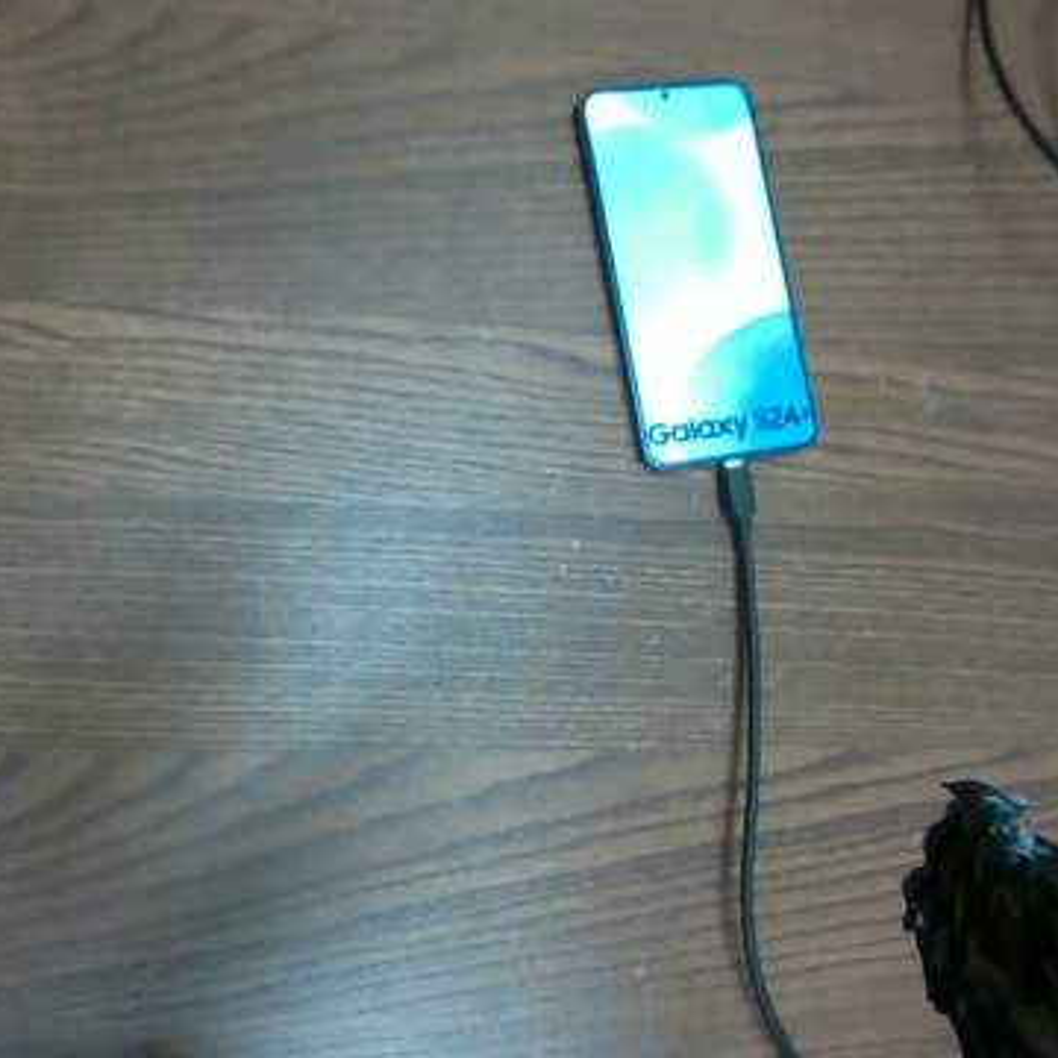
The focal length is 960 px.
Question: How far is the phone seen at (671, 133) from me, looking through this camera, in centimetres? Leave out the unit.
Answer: 39.0

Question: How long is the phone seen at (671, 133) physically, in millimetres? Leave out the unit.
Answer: 157

